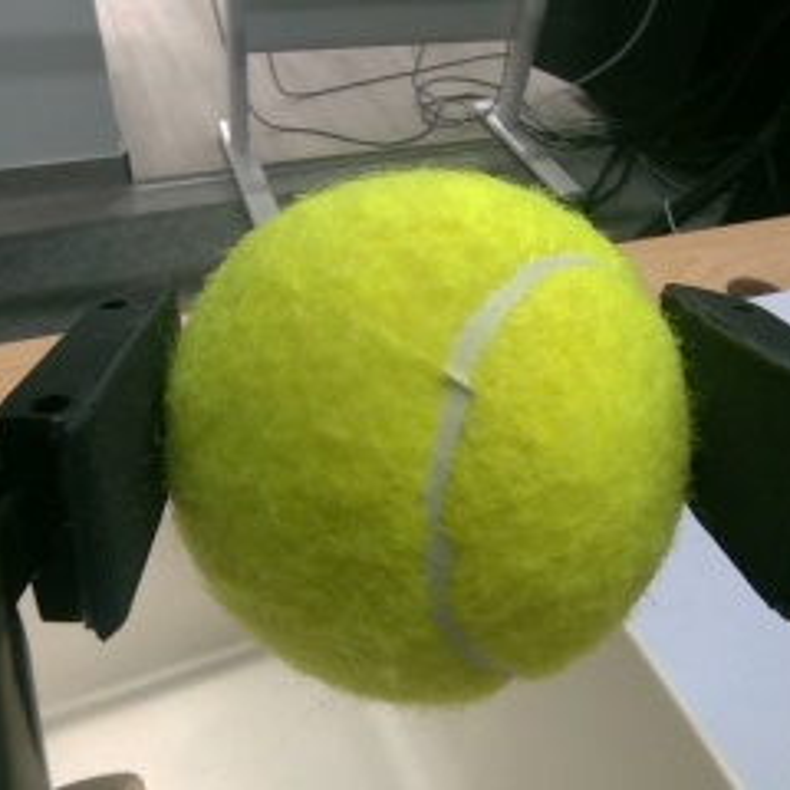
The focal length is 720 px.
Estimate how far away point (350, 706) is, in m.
0.276
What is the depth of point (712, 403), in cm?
9.7
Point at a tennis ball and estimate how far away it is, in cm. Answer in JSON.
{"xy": [426, 396], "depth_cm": 7.6}
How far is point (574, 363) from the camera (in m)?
0.078
